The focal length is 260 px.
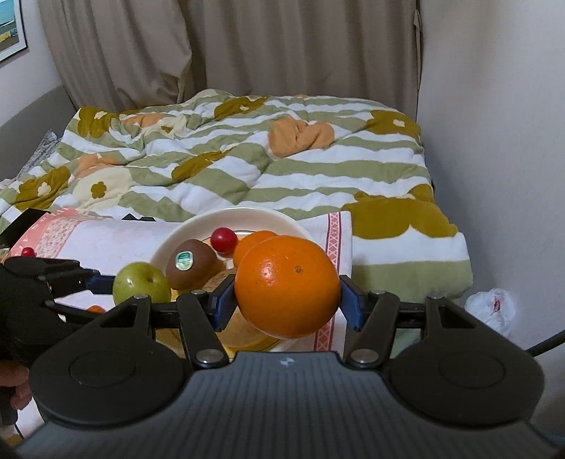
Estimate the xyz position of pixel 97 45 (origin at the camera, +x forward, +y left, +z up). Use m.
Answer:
(0.988, 1.116, 1.029)

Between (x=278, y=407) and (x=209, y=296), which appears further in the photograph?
(x=209, y=296)

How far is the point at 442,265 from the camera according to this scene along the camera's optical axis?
37.9 cm

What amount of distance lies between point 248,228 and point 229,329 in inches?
5.91

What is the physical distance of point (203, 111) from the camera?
1058mm

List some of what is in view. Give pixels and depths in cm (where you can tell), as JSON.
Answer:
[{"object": "striped duvet", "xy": [247, 159], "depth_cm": 73.9}, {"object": "apple", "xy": [141, 282], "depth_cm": 18.7}, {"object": "red tomato", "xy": [27, 251]}, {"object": "wall", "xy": [494, 141], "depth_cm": 51.2}]

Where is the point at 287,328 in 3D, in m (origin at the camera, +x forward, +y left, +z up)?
(0.111, -0.001, -0.048)

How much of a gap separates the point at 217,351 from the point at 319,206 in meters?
0.503

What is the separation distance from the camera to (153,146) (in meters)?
0.906

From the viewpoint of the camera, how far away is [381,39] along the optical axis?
38.76 inches

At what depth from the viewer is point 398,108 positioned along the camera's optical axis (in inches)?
47.19

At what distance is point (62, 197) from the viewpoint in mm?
765

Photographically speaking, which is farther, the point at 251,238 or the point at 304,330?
the point at 251,238

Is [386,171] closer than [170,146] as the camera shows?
Yes

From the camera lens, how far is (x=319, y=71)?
117.4 centimetres

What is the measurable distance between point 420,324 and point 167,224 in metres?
0.393

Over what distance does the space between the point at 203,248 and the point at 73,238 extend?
1.021 feet

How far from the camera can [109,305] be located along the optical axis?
0.887 ft
